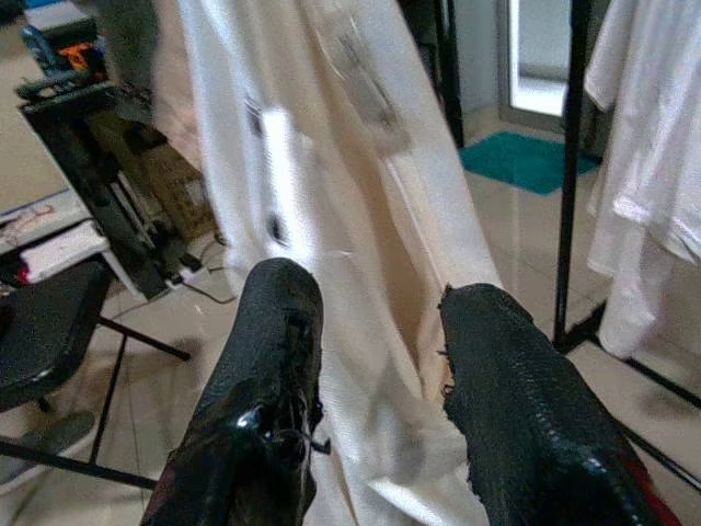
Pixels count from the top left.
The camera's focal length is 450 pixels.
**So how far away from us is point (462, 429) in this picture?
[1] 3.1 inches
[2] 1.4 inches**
[1]

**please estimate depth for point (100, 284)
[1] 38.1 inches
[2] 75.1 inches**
[1]

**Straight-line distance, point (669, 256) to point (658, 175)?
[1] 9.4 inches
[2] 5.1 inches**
[2]

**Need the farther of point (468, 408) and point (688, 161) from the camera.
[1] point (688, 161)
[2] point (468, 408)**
[1]

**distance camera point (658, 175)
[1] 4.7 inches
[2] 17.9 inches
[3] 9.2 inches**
[2]

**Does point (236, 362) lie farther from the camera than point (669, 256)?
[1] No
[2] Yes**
[1]

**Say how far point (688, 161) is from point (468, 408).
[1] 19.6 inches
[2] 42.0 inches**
[1]

